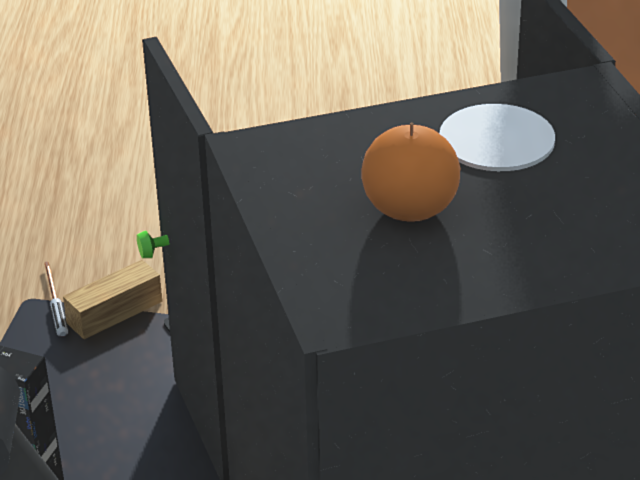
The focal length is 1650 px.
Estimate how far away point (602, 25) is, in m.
3.020
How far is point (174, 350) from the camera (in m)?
1.697
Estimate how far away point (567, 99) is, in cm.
139.5
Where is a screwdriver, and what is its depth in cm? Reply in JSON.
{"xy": [56, 307], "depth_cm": 182.2}
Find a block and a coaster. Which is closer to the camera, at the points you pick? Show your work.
Block: pixel (112, 299), depth ≈ 179.6 cm
Coaster: pixel (498, 137), depth ≈ 134.3 cm
Depths: 134.3 < 179.6
Closer: coaster
